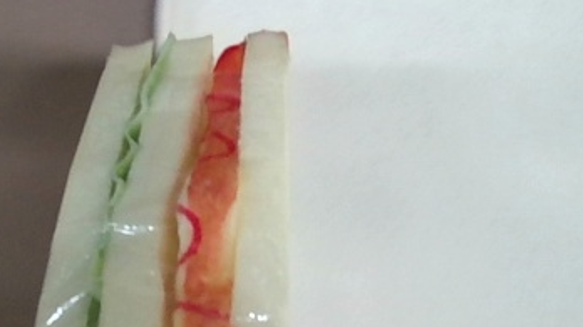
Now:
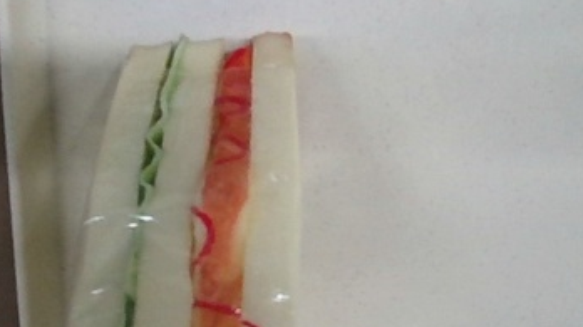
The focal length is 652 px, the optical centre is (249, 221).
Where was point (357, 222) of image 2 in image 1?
[401, 187]
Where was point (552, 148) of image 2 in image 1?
[548, 138]
